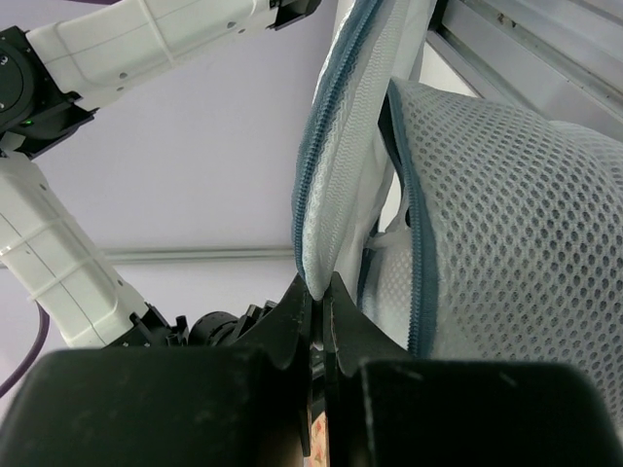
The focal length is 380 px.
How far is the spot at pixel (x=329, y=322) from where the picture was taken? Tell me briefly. I'd estimate 3.7 inches.
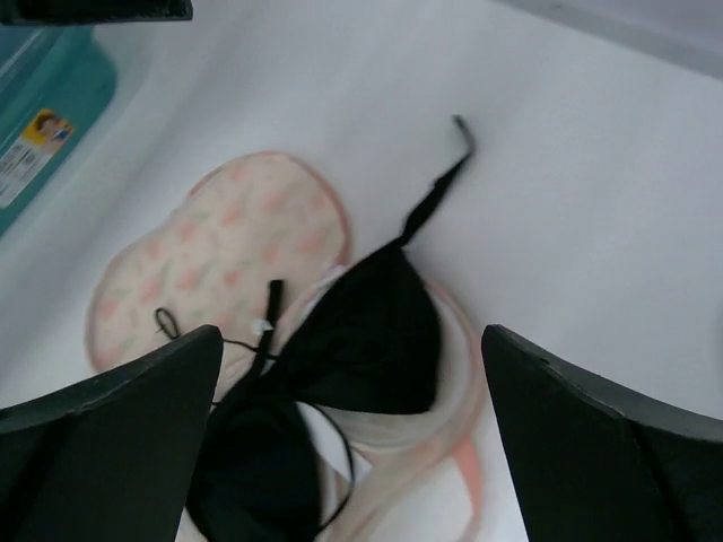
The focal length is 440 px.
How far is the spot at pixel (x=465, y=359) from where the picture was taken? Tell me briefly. I'd estimate 13.9 inches.
